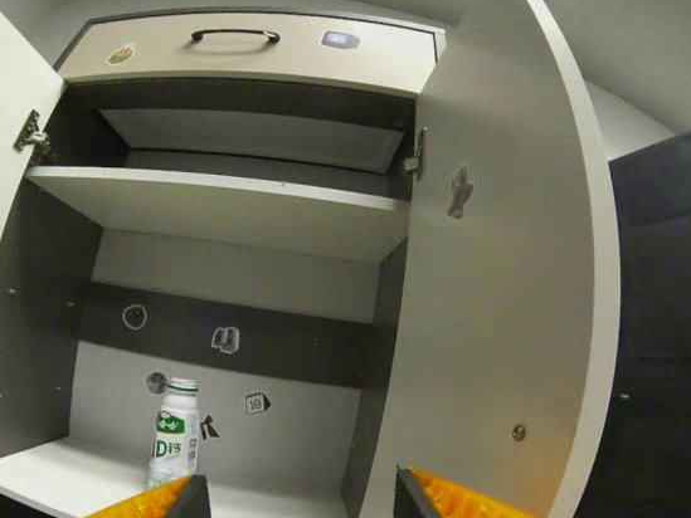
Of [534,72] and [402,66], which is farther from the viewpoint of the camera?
[402,66]

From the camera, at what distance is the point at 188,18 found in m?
0.487

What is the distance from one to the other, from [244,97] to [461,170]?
35.3cm

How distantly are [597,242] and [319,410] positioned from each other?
22.95 inches

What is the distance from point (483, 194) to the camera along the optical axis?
239 millimetres

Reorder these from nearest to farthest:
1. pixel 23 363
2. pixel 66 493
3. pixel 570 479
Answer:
pixel 570 479 < pixel 66 493 < pixel 23 363

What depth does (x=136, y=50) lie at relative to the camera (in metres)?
0.450

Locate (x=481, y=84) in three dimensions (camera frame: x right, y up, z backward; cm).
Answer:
(10.0, 14.3, -25.4)

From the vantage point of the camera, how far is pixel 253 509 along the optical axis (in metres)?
0.458

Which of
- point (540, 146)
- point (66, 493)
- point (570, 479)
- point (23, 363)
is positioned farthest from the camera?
point (23, 363)

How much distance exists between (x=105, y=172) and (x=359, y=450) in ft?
1.834

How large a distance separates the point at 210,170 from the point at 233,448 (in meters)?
0.570

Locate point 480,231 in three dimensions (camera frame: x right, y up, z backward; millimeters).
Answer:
(82, 20, -236)

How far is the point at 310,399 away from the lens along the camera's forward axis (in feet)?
2.029

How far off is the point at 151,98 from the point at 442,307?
50.9cm

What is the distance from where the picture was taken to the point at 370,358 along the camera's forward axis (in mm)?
594

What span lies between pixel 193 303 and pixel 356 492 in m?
0.431

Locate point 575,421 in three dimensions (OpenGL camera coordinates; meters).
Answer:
(0.082, -0.060, -0.111)

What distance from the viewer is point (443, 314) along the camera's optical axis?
0.272 meters

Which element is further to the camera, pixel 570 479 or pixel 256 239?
pixel 256 239

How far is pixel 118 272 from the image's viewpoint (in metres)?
0.633

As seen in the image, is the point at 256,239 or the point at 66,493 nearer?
the point at 66,493

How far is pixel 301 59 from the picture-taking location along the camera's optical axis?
1.535 feet
